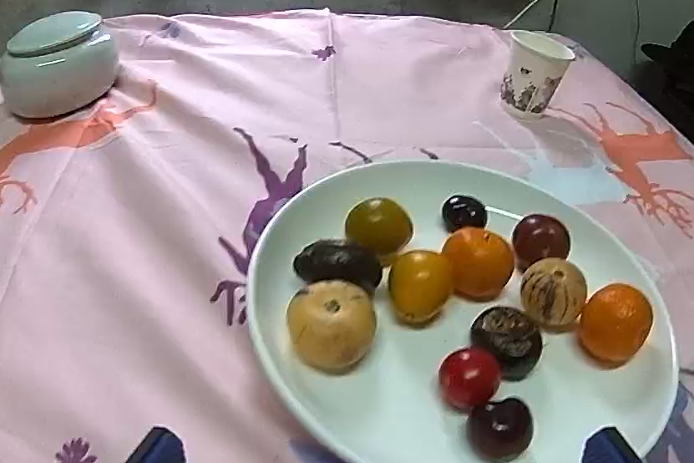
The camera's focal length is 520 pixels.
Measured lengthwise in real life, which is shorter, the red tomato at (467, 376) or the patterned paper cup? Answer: red tomato
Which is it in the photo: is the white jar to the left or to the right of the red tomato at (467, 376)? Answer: left
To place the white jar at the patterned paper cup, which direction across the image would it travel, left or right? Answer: right
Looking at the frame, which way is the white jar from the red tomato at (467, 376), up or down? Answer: up
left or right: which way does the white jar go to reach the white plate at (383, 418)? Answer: right
